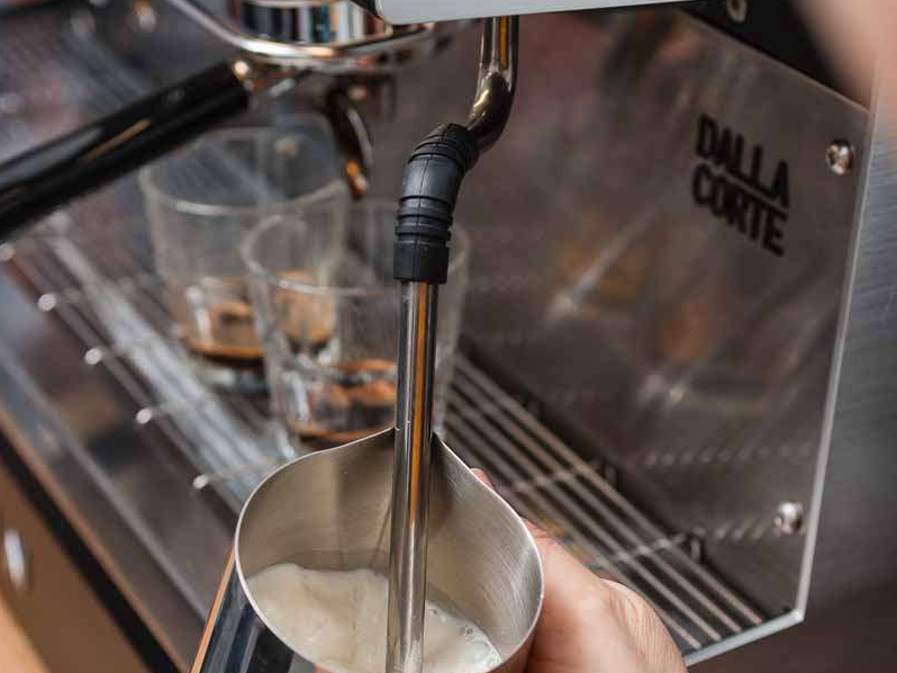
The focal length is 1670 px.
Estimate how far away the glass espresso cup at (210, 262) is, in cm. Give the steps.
Edges: (254, 122), (254, 372)
Real span ≈ 11.8 cm
Span in pixels = 372 - 122 = 250 px
Depth = focal length · real span / span in pixels = 1670 · 11.8 / 250 = 78.8 cm
